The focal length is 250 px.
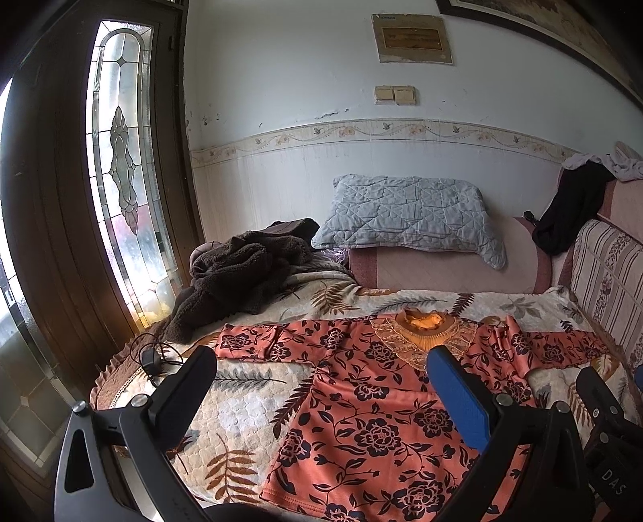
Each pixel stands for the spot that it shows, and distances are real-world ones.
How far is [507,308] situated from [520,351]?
258 millimetres

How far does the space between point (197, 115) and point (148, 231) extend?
698 mm

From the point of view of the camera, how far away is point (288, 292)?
787mm

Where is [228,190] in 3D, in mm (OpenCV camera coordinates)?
(-488, -457, 1191)

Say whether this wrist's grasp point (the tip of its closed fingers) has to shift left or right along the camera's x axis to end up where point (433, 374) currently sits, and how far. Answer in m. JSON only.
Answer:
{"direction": "right", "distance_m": 0.054}

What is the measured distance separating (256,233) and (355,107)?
26.37 inches

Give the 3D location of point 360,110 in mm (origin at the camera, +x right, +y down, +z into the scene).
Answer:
(167, -695, 855)

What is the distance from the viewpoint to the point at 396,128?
0.851 meters

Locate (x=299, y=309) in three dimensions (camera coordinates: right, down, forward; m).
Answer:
(-0.061, 0.096, 0.699)

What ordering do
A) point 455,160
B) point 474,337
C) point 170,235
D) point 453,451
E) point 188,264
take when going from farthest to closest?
point 188,264
point 170,235
point 455,160
point 474,337
point 453,451

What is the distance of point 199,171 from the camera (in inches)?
46.44

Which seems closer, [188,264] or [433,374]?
[433,374]

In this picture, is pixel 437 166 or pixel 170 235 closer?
pixel 437 166

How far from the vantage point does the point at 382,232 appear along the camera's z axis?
0.723 meters

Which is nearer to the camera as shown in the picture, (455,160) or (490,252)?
(490,252)

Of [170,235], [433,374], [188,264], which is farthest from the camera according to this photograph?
[188,264]

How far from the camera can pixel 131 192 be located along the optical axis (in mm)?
788

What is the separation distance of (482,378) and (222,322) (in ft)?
2.211

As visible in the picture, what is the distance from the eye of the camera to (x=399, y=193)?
0.793 meters

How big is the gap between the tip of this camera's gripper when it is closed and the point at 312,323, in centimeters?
50.2

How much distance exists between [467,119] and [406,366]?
3.213 ft

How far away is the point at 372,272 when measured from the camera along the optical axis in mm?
833

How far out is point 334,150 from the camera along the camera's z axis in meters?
0.966

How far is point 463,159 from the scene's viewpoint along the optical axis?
0.819 meters

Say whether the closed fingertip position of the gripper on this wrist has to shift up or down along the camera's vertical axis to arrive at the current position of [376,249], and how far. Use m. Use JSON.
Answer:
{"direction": "up", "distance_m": 0.123}

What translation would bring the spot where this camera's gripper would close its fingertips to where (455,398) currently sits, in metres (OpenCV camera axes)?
(0.054, 0.014, -0.052)

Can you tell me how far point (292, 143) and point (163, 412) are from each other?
1.142 m
